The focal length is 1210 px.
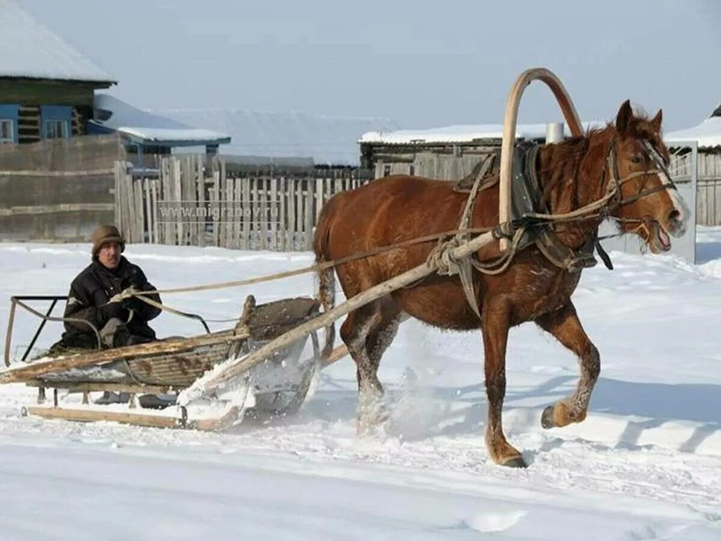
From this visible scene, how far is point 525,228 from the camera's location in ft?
22.2

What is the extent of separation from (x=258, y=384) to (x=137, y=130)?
2735 cm

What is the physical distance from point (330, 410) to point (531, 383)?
185 cm

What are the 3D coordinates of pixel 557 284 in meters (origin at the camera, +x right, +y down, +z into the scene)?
(1.12, 0.08, 6.91)

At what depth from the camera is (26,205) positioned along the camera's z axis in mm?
24781

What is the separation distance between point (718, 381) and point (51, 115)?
1027 inches

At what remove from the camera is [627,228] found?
6707 millimetres

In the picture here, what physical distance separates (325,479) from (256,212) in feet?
52.4

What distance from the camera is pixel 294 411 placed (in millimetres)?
8320

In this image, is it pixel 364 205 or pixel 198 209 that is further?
pixel 198 209

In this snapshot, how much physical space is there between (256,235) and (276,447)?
14746 millimetres

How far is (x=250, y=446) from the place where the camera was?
6996 mm

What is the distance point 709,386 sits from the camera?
9508mm

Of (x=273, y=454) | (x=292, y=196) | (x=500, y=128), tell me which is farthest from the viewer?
(x=500, y=128)

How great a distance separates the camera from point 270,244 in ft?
70.8

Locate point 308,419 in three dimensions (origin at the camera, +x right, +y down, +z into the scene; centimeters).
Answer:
(-35, 102, 828)

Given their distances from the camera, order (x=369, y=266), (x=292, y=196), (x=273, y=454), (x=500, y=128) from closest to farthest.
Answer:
(x=273, y=454) < (x=369, y=266) < (x=292, y=196) < (x=500, y=128)

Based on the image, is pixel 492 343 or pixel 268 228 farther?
pixel 268 228

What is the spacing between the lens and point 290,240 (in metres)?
21.2

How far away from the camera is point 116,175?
23234 millimetres

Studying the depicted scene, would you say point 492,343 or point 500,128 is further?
point 500,128

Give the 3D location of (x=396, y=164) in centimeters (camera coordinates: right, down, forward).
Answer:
(63, -186, 2123)

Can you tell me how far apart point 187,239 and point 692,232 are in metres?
9.05
